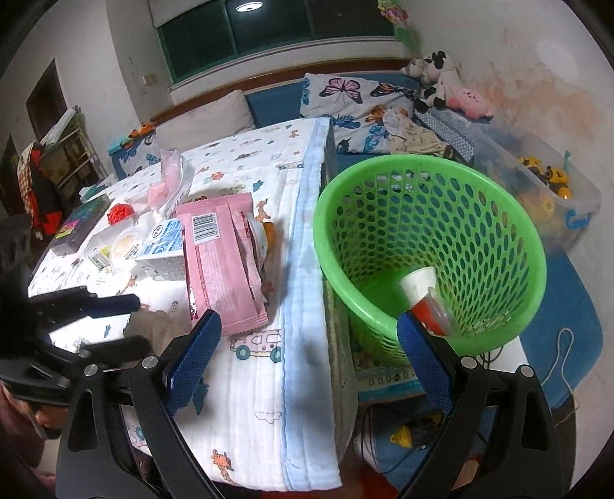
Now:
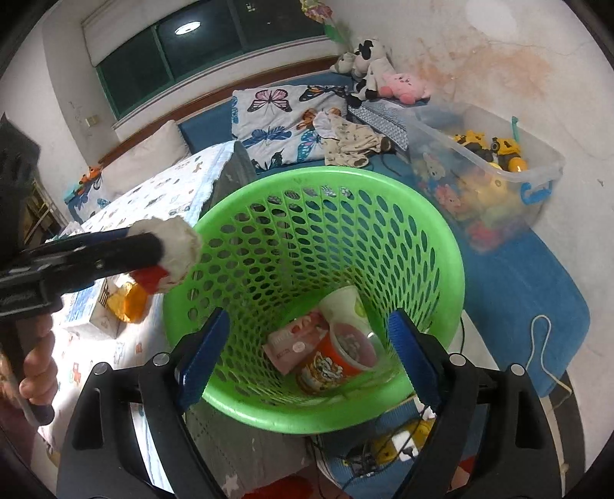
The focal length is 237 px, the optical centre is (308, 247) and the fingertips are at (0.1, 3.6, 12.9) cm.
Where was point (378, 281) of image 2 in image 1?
[458, 266]
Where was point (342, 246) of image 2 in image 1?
[435, 229]
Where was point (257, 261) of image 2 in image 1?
[366, 227]
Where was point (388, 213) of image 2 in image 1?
[485, 206]
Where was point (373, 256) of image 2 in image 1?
[461, 242]
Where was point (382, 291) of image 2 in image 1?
[460, 276]
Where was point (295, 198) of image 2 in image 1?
[412, 178]
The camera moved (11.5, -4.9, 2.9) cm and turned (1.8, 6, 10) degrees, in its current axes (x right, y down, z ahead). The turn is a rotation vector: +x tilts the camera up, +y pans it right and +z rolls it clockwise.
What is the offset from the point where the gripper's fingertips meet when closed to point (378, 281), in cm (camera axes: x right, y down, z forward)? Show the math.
Same point in image 1: (458, 266)
Lens distortion: too large to triangulate
Depth ≈ 33.6 cm
Right of the camera ≈ 10.2 cm
Down from the camera ≈ 5.0 cm
From the fingertips = (right, down, depth) - fingertips = (10.2, 5.0, 33.6) - (0.1, 3.6, 12.9) = (10.1, 1.4, 20.7) cm
Is that point where the fingertips would close? no
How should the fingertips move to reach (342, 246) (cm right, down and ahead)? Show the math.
Same point in image 1: (435, 229)
Lens distortion: too large to triangulate
Depth ≈ 34.2 cm
Right of the camera = (x - centre x) × depth / focal length = (342 - 308) × 34.2 / 237 = 4.9 cm
Down from the camera = (y - centre y) × depth / focal length = (246 - 247) × 34.2 / 237 = -0.1 cm
From the fingertips = (right, down, depth) - fingertips = (4.9, -0.1, 34.2) - (0.1, 3.6, 12.9) = (4.8, -3.7, 21.3) cm
Is that point where the fingertips would close? no
